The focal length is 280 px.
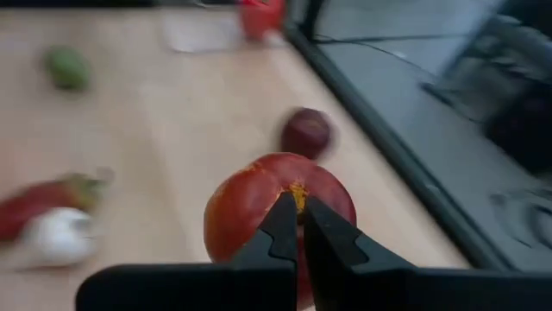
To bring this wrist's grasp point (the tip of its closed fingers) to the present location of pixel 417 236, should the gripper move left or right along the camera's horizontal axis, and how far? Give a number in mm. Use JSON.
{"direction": "right", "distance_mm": 168}

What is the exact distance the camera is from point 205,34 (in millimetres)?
521

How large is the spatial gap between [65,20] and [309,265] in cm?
57.7

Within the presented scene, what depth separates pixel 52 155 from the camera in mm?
311

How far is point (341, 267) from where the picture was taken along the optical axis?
0.06 m

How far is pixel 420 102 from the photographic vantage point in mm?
2150

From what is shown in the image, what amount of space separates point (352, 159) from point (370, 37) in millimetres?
2605

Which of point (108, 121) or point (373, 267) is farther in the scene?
point (108, 121)

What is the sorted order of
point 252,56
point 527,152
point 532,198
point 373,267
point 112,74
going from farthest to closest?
1. point 527,152
2. point 532,198
3. point 252,56
4. point 112,74
5. point 373,267

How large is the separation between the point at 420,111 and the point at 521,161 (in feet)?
2.50

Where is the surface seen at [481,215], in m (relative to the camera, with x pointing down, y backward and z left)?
(0.334, -1.577, -1.149)

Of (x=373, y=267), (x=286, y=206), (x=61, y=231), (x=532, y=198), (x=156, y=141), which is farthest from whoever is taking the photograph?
(x=532, y=198)

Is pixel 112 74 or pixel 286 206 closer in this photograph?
pixel 286 206

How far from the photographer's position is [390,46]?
8.601 ft

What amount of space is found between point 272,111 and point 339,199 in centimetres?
32.7

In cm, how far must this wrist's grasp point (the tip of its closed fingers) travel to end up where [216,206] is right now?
4.1

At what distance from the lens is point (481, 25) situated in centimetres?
220.9

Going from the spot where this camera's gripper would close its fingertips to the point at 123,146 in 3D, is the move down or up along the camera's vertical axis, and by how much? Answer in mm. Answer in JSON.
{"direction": "up", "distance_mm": 31}

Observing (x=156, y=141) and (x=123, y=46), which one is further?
(x=123, y=46)

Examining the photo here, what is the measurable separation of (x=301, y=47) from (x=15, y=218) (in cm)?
48.9

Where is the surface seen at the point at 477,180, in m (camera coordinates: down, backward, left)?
(0.154, -1.750, -1.247)

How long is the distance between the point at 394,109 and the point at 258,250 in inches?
84.77

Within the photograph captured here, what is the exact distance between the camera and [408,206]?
15.16 inches

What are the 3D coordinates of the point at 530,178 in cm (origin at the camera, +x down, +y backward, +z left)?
(14.8, -188.5, -170.0)

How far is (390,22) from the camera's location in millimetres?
2980

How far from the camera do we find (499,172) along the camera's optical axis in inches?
72.87

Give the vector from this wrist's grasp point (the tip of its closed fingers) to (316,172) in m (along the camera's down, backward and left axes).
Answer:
(-0.011, -0.022, -0.007)
